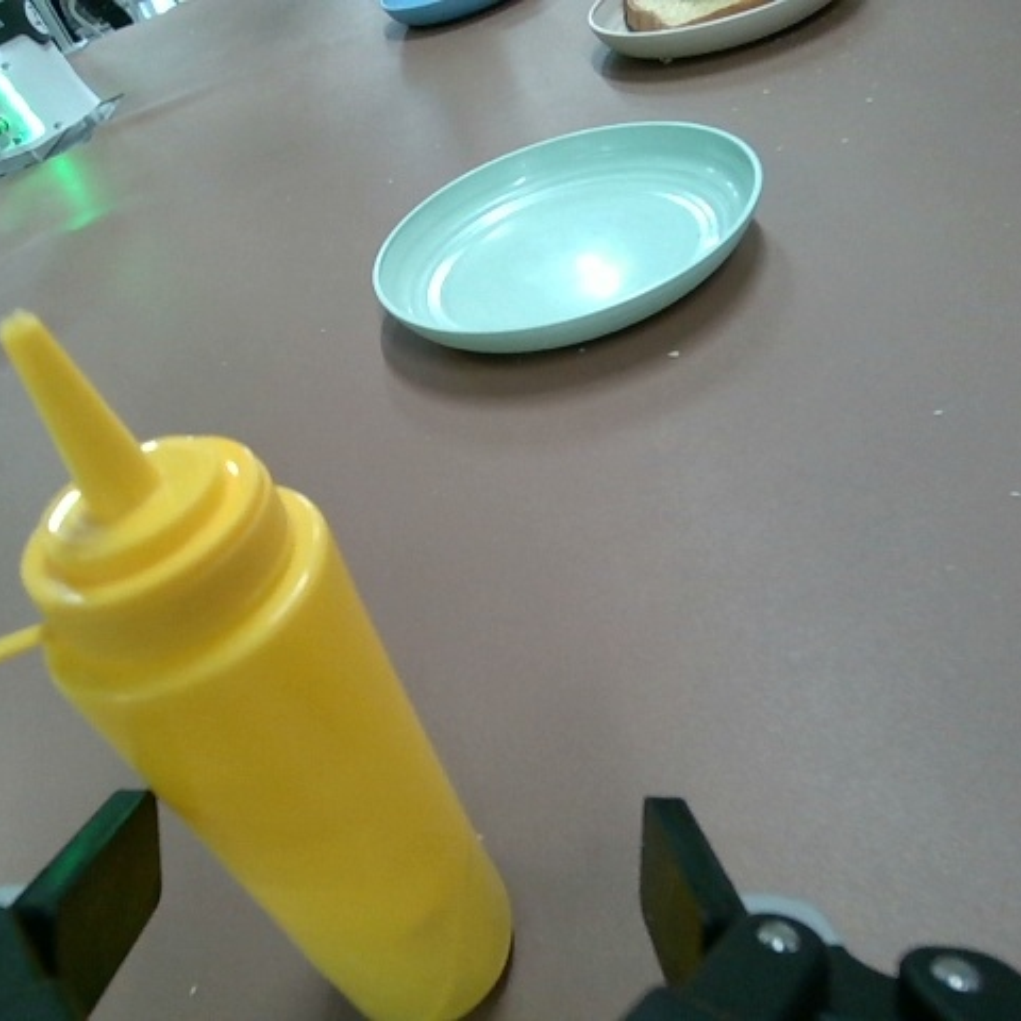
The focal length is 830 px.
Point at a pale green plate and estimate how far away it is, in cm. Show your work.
Position in the image: (568, 239)
Edge pixels: (382, 302), (759, 176)
Apparent size = sqrt((759 - 382)^2 + (302 - 176)^2) = 397 px
Real size ≈ 19.1 cm
Distance from the camera = focal length * real size / apparent size = 830 * 19.1 / 397 = 39.9 cm
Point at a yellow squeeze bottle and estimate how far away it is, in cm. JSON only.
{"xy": [209, 637], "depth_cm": 10.3}
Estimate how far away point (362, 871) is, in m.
0.14
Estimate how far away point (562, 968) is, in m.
0.20
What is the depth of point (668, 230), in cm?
40.9
